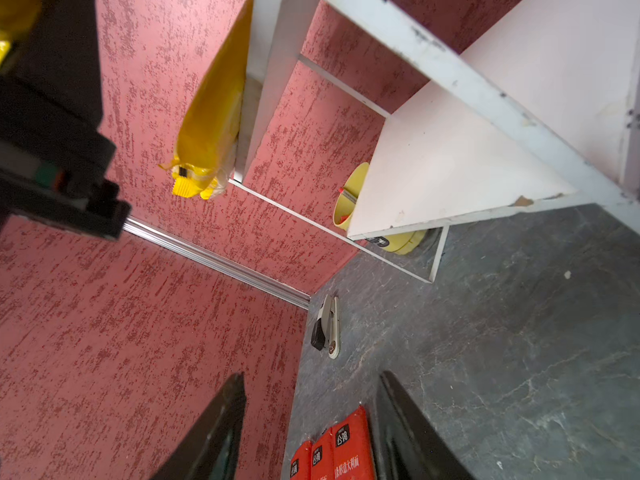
**Not the pixel distance, the real one: how far is the point at <421, 399> from the point at <78, 410>? Tell me briefly.**
The point at <421, 399> and the point at <78, 410> sit about 68.9 cm from each other.

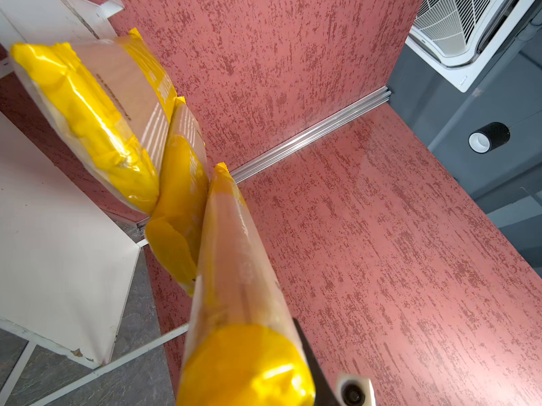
**Not the pixel distance, the real one: how far is the point at <78, 214> from the point at <404, 230>? Tell me briefly.**
The point at <78, 214> and the point at <404, 230> sit about 74.6 cm from each other.

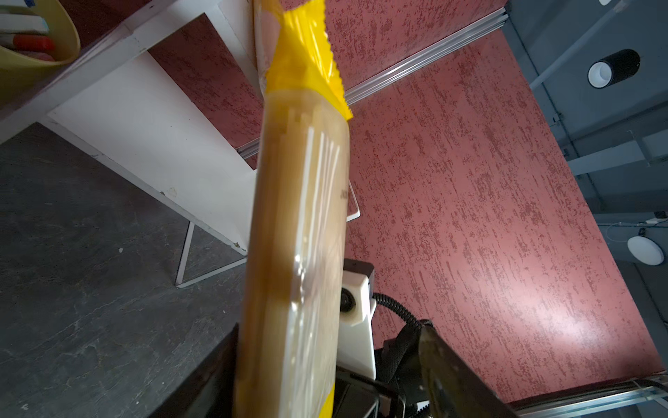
**Not the pixel distance, the real one: how far is the point at <60, 167> from the point at <557, 351>? Tell me briefly.**
The point at <60, 167> and the point at <557, 351> sit about 116.2 cm from each other.

